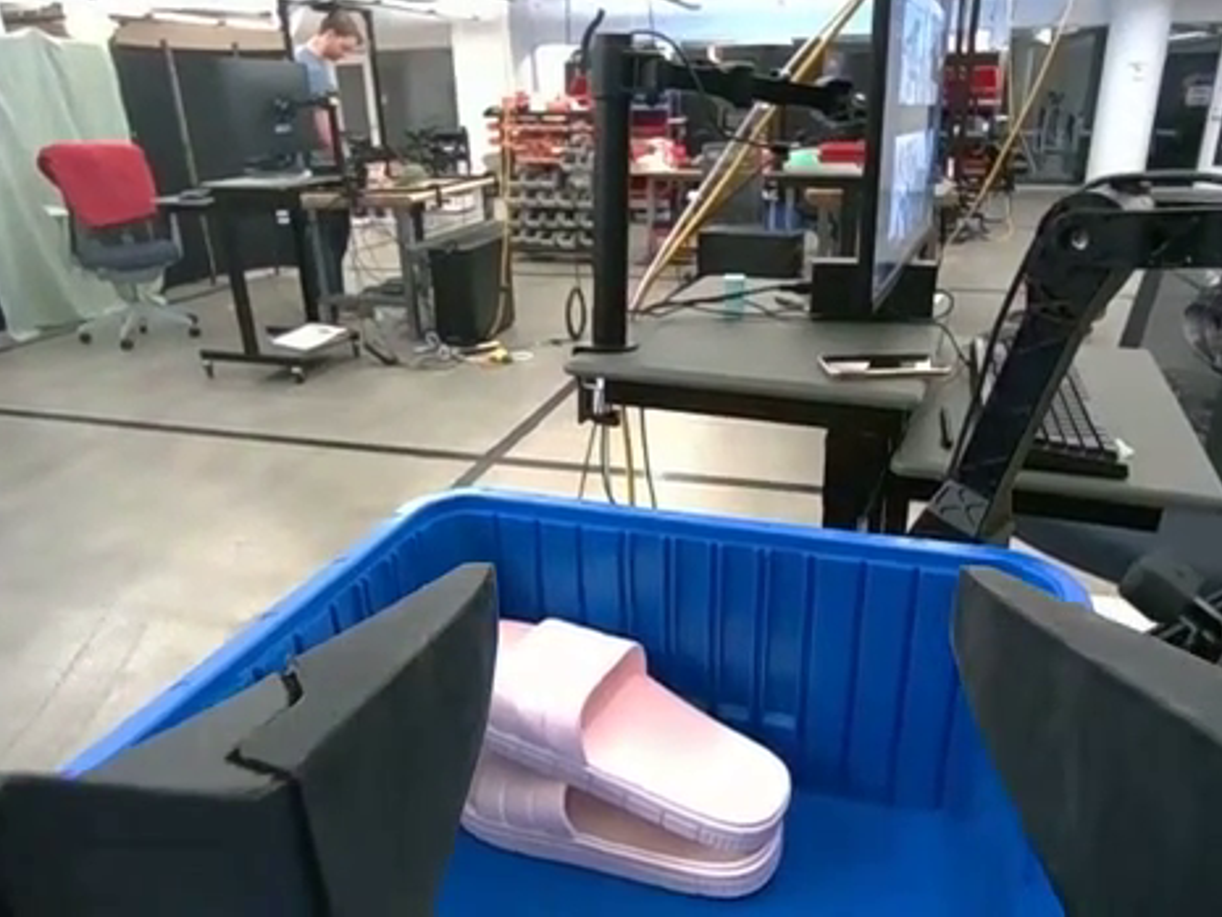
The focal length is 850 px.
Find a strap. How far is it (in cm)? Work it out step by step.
Location: (566, 658)
Endpoints: (534, 745), (585, 629)
Size in the image = √((585 - 534)² + (745 - 629)²) = 127 px
Actual size ≈ 8.4 cm
Distance = focal length · actual size / size in the image = 850 · 8.4 / 127 = 56.2 cm
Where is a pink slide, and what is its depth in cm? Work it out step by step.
Location: (587, 723)
Endpoints: (607, 799), (658, 683)
Size in the image = √((658 - 607)² + (799 - 683)²) = 127 px
Actual size ≈ 8.2 cm
Distance = focal length · actual size / size in the image = 850 · 8.2 / 127 = 54.9 cm
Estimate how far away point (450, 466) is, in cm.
325.5
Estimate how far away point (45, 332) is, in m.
4.935
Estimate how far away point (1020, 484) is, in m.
0.908
